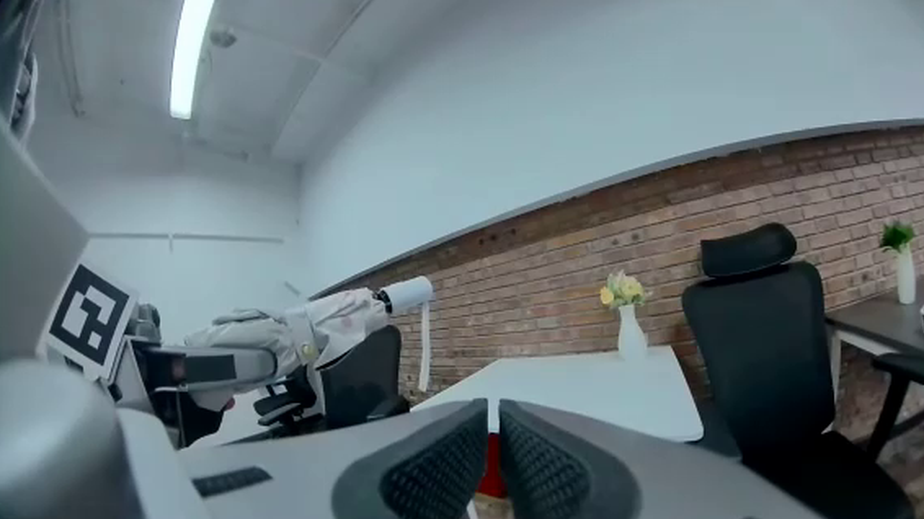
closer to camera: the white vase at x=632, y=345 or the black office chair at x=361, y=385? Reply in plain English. The closer one is the white vase.
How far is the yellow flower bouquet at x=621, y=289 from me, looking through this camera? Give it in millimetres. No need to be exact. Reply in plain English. That's 809 mm.
